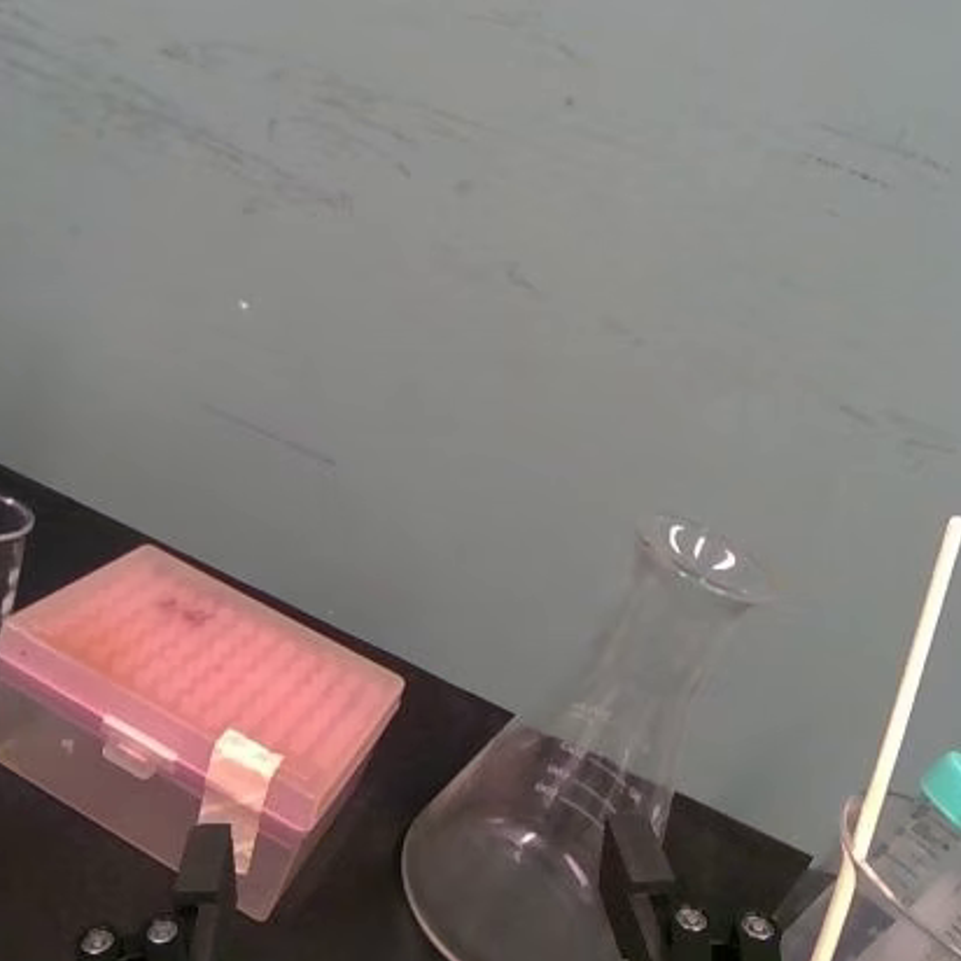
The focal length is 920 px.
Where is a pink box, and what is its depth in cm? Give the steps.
Location: (150, 679)
Endpoints: (105, 825), (244, 595)
Size in pixels = √((244 - 105)² + (825 - 595)²) = 269 px
True size ≈ 9.3 cm
Distance = focal length × true size / size in pixels = 920 × 9.3 / 269 = 31.8 cm
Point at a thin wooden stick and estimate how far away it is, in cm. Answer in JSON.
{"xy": [922, 642], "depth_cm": 27.9}
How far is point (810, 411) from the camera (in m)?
0.59
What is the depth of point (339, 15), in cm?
60.5
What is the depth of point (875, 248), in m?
0.55
